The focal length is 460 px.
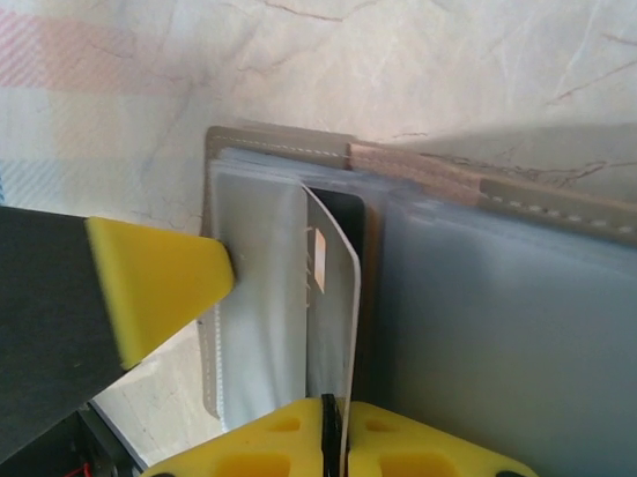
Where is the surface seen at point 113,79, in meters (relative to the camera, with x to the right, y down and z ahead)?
(-0.096, -0.075, 0.216)

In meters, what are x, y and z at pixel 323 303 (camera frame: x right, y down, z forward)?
(0.001, 0.015, 0.104)

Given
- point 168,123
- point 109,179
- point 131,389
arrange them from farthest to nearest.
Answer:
point 131,389 > point 109,179 > point 168,123

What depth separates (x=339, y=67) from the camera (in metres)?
0.107

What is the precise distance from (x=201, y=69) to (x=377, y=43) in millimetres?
78

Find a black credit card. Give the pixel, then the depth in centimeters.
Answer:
(335, 263), 9.6 centimeters

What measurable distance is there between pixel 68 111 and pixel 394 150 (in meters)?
0.251

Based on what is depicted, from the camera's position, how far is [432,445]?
69 millimetres

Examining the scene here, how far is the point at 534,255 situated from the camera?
0.232 ft

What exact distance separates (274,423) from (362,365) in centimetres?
3.1

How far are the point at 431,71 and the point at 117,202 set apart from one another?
0.639ft

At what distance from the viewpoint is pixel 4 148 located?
0.472m

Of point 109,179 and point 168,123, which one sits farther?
point 109,179

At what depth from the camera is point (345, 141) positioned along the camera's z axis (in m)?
0.109

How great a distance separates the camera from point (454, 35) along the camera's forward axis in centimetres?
8.4

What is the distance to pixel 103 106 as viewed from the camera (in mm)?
231

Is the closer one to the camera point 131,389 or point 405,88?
point 405,88

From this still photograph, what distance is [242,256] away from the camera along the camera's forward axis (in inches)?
5.35
